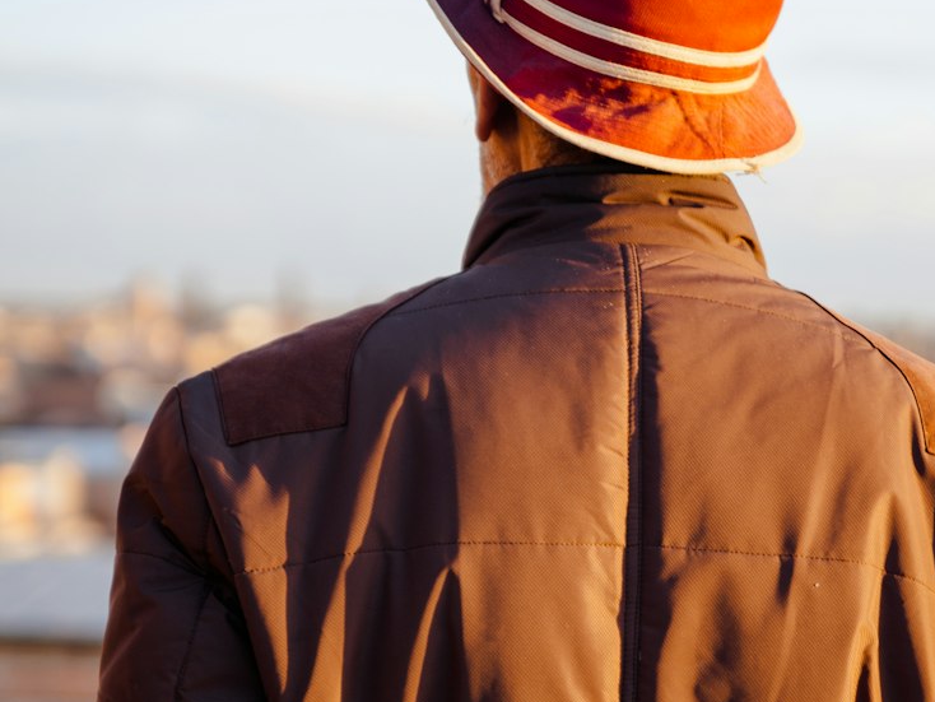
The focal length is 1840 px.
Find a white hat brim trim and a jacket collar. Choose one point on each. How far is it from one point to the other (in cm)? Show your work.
White hat brim trim: at (577, 135), depth ≈ 103.0 cm
Jacket collar: at (614, 212), depth ≈ 104.7 cm
Gap in the image plane ≈ 4.6 cm
Depth gap = 104.7 - 103.0 = 1.7 cm
Straight-line distance = √(gap in the image plane² + depth gap²) = √(4.6² + 1.7²) = 4.9 cm
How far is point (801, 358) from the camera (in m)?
1.021
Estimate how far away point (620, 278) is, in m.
1.021
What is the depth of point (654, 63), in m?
1.037
